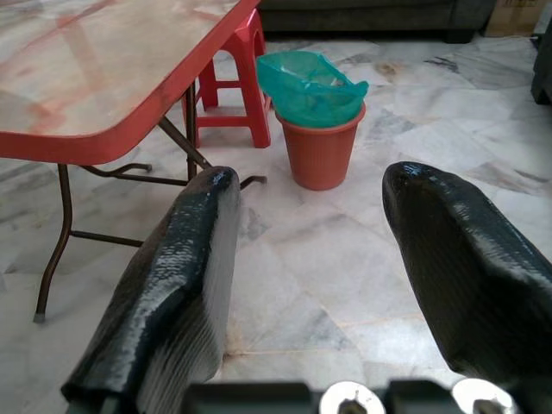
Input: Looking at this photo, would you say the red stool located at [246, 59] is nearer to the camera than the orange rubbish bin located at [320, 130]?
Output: No.
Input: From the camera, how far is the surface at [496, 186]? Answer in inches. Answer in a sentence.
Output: The depth of the surface at [496, 186] is 42.0 in.
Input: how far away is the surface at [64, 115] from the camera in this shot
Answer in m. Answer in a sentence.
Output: Seen from the camera, the surface at [64, 115] lies at a depth of 0.188 m.
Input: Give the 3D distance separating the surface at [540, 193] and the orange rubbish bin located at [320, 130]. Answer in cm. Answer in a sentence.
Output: Measured in 3D, the distance from the surface at [540, 193] to the orange rubbish bin located at [320, 130] is 69.4 cm.
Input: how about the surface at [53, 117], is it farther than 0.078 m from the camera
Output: Yes.
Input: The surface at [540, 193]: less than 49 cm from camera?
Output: No.
